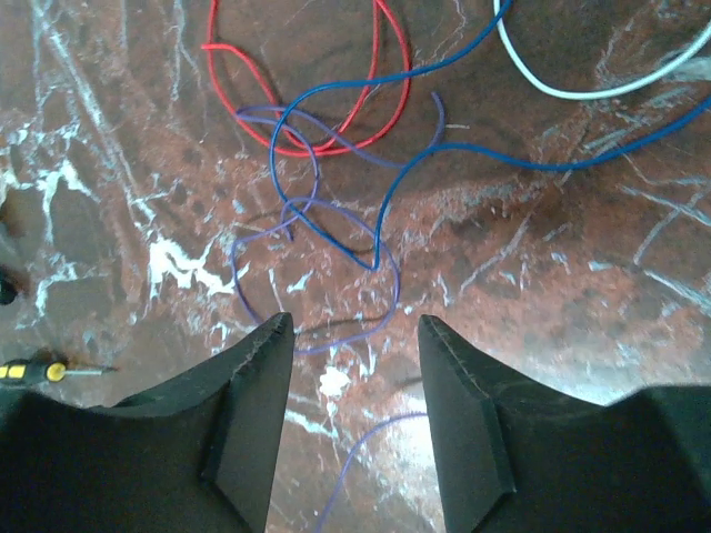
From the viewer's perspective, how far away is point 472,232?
175 mm

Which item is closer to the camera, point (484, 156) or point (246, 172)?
point (484, 156)

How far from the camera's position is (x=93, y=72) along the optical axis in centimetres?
25.4

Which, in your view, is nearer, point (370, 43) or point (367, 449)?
point (370, 43)

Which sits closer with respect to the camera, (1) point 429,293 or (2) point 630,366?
(2) point 630,366

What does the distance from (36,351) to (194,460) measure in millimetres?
438

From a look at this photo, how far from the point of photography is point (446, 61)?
0.528 ft

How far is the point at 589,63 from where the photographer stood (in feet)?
0.463

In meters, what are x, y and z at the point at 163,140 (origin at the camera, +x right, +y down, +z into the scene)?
(-0.109, -0.072, 0.243)

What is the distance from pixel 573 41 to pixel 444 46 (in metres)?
0.044

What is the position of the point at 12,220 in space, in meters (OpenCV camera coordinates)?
(-0.280, -0.040, 0.349)

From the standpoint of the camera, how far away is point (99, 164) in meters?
0.276

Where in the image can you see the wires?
[344,128]

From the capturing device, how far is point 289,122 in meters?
0.201

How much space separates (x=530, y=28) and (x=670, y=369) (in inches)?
5.10

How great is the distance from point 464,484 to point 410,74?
0.472 ft

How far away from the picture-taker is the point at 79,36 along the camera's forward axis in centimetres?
25.1

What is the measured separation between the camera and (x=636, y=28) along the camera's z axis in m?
0.133
